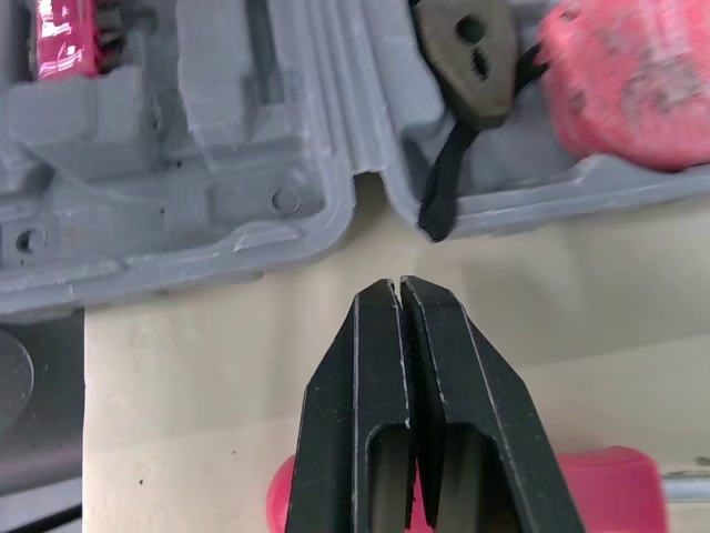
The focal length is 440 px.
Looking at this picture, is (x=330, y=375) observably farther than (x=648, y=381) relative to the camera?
No

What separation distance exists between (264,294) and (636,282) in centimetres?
10.1

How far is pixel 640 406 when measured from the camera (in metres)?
0.110

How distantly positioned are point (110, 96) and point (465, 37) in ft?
0.333

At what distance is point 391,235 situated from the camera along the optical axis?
0.122 meters

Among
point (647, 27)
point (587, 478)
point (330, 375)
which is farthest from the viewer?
point (647, 27)

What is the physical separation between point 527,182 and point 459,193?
0.063 ft

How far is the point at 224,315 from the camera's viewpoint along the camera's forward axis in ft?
0.387

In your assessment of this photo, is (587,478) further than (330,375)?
Yes

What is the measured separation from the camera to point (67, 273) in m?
0.109

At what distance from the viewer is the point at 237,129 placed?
0.391 feet

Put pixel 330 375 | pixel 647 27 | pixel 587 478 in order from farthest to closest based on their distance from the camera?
pixel 647 27
pixel 587 478
pixel 330 375

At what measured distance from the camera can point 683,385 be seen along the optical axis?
11.1cm

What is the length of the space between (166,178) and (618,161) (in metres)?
0.120

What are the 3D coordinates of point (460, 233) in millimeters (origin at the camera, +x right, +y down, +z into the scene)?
(26, -8, 108)

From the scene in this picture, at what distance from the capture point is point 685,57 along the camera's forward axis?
115mm

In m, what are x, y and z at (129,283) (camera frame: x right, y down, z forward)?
(-0.056, 0.004, 0.106)

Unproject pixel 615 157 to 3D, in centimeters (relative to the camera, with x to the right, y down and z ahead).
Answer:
(6.7, -2.8, 11.2)

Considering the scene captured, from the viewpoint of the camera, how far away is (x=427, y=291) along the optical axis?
0.282 feet

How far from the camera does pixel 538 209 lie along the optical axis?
108mm

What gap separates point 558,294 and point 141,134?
12.2 centimetres

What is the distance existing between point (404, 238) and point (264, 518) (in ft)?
0.264
